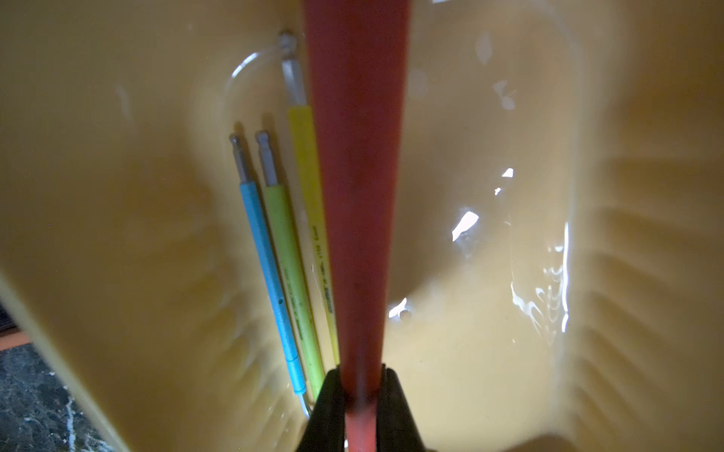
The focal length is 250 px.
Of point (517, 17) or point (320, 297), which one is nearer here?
point (517, 17)

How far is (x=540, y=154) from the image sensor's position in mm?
84

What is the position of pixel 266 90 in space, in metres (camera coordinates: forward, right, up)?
(0.084, -0.031, 0.043)

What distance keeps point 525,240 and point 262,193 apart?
0.10m

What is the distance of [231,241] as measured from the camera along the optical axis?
0.344 ft

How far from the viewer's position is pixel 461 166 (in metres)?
0.09

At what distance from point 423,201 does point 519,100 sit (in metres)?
0.04

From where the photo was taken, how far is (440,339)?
117 mm

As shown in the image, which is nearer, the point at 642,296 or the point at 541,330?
the point at 642,296

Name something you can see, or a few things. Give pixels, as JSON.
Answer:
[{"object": "red-sleeved hex key", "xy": [356, 196]}]

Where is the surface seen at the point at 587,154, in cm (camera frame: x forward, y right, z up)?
(8.0, 7.2, 2.3)

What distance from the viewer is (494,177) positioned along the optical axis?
0.290ft

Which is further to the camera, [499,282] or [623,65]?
[499,282]

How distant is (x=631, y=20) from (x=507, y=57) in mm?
28

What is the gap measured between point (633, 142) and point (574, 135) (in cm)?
1.4

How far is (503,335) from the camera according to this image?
4.41 inches

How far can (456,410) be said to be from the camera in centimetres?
13.2

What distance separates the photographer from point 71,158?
0.203 ft
